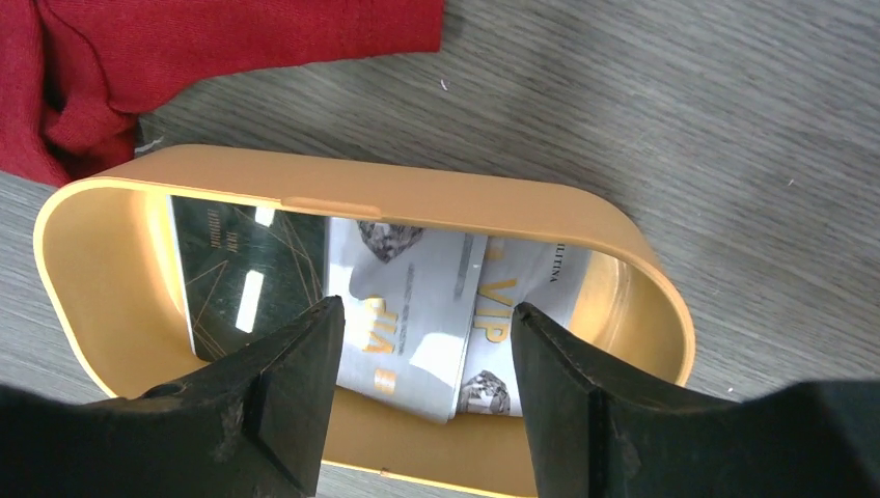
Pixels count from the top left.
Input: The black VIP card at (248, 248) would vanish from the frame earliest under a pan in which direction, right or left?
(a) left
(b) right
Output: (b)
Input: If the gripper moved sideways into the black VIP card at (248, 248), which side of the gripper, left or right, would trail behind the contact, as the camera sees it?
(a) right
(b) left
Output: (a)
